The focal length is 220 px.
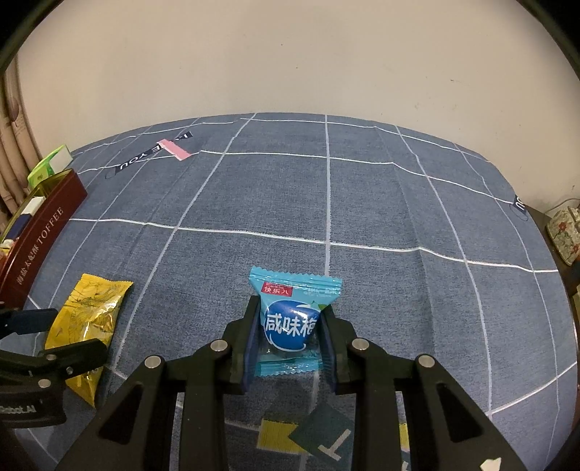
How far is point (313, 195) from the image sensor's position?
196 mm

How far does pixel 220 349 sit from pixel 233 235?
106 millimetres

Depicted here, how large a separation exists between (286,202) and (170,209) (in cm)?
11.0

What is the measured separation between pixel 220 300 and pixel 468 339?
17.0cm

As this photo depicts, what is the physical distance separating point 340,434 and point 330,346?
5.8cm

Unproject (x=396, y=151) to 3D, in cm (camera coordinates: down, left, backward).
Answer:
(-12.8, -14.5, -25.8)

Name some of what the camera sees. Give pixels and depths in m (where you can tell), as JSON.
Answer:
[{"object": "small blue candy packet", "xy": [291, 319], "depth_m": 0.094}, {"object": "patterned box", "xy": [563, 228]}]

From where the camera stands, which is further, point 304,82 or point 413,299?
point 304,82

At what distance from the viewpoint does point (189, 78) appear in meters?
0.31

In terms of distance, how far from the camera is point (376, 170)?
0.741ft

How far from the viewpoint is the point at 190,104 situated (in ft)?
1.17

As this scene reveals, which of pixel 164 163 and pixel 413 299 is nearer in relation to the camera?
pixel 413 299

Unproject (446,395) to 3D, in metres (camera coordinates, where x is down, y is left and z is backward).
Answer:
(0.048, -0.051, -0.047)

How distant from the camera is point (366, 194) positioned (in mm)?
198

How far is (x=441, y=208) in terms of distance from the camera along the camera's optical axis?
18.7 cm

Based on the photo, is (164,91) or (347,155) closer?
(347,155)

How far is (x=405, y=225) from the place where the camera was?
172mm

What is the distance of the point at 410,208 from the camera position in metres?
0.19
